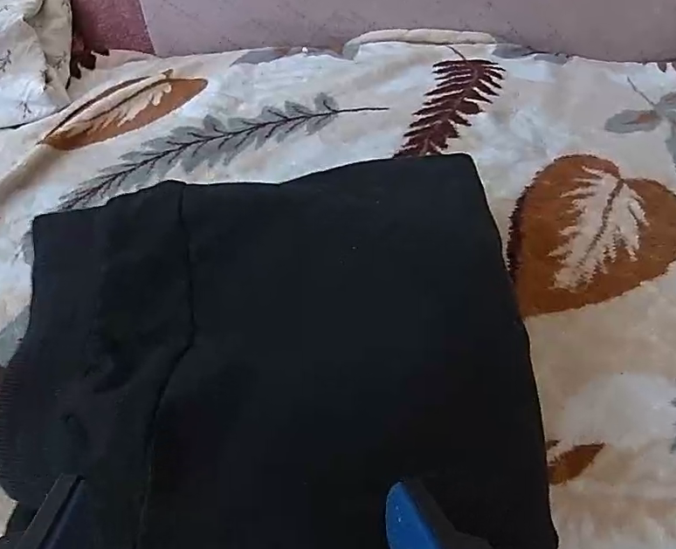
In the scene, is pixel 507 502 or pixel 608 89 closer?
pixel 507 502

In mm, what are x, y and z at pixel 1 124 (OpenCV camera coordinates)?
(-295, -147, 405)

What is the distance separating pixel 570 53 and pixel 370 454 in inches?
19.94

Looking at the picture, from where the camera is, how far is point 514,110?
0.377 meters

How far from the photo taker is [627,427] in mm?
205

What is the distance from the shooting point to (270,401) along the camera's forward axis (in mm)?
149

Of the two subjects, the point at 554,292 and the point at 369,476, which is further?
the point at 554,292

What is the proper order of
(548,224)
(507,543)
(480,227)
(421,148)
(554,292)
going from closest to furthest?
(507,543) < (480,227) < (554,292) < (548,224) < (421,148)

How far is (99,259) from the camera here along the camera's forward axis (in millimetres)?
187

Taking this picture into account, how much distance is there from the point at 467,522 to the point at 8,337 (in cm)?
24.0

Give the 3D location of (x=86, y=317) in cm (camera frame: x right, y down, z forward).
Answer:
(-8.9, 1.4, 17.6)

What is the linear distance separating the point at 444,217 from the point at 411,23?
0.363 m

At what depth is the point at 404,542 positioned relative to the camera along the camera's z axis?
0.099 m

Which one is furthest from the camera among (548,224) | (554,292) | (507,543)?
(548,224)

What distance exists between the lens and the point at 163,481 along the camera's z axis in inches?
5.41

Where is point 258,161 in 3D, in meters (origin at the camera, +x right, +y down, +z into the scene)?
(-0.050, -0.074, 0.339)

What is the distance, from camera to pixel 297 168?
33.1 centimetres

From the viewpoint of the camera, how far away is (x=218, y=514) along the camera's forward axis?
0.132 m

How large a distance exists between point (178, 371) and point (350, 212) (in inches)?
3.28

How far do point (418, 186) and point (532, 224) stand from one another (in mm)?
104

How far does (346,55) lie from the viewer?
0.462m

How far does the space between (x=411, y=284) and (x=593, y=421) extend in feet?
0.363

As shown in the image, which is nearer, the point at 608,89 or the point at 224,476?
the point at 224,476
